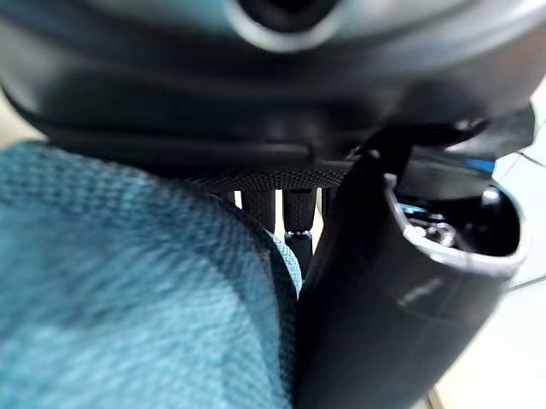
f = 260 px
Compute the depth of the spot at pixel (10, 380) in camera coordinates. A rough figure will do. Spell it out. three centimetres
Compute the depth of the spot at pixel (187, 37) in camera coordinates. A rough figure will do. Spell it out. four centimetres
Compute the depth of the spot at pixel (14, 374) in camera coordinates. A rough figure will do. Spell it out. three centimetres
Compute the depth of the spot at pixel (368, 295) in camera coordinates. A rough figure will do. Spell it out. six centimetres
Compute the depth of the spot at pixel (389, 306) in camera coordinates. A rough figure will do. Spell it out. six centimetres
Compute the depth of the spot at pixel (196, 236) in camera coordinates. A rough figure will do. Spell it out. six centimetres
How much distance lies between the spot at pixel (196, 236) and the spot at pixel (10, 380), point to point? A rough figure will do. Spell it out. four centimetres
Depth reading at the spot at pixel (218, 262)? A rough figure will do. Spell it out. six centimetres
